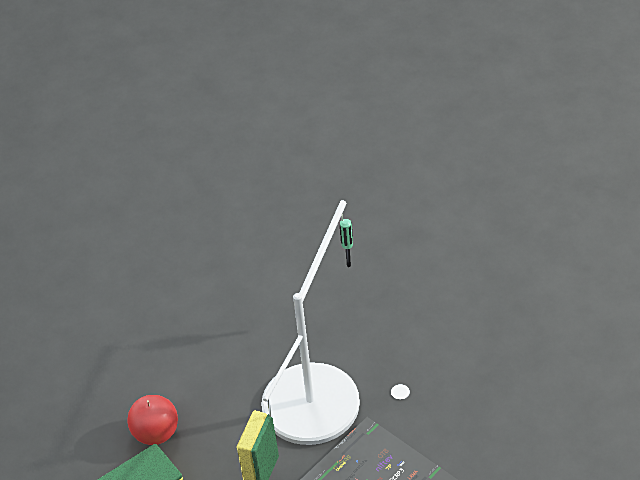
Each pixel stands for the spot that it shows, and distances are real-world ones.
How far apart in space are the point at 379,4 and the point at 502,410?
0.892 m

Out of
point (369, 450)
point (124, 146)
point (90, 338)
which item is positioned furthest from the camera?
point (124, 146)

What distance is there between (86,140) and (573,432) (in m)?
0.928

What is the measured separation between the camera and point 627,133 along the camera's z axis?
2.198m

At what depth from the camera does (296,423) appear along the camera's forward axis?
1.843 meters

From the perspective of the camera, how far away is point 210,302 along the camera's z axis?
6.617 ft

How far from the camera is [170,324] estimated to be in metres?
1.993

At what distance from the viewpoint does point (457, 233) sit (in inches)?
81.74

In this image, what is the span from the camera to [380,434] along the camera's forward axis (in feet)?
5.984

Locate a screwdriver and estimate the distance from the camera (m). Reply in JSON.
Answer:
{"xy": [346, 238], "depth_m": 1.855}

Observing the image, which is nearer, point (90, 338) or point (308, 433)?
point (308, 433)

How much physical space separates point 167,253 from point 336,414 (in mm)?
402

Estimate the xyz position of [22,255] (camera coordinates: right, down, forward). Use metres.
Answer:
(-0.442, 0.023, 2.107)

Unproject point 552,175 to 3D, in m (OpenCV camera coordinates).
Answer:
(0.352, -0.098, 2.146)

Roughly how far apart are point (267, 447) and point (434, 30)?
951 millimetres

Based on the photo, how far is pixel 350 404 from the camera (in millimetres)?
1858

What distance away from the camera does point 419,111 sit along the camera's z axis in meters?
2.267

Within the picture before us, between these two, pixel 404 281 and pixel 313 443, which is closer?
pixel 313 443
